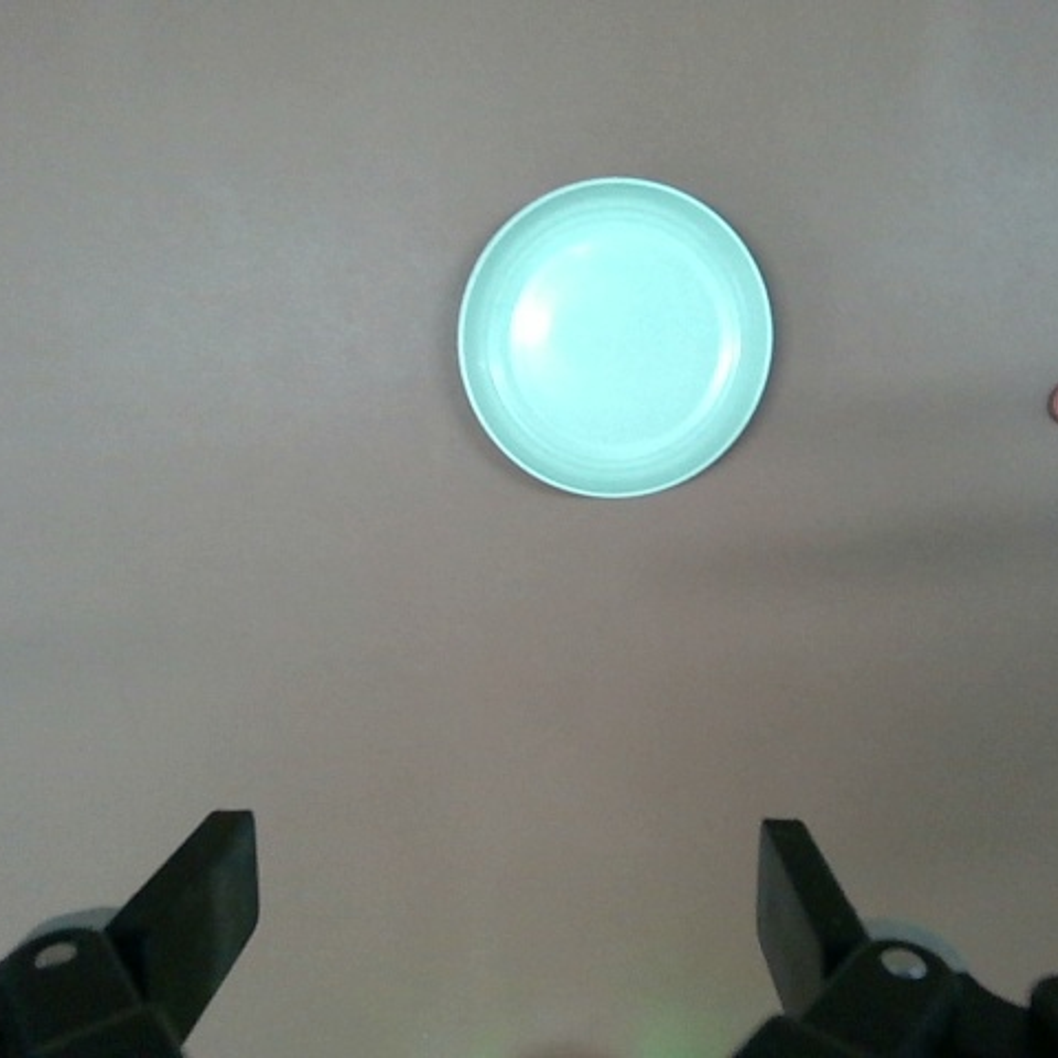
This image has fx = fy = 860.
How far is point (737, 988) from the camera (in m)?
0.661
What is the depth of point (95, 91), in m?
0.546
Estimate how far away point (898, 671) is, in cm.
60.8
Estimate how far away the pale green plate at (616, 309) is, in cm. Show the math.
Physical size ≈ 19.9 cm
Opposite edges: (614, 179), (614, 497)
Size in the image = 497 − 179 = 318 px
Distance from the camera = focal length × physical size ÷ size in the image = 860 × 19.9 ÷ 318 = 53.8 cm
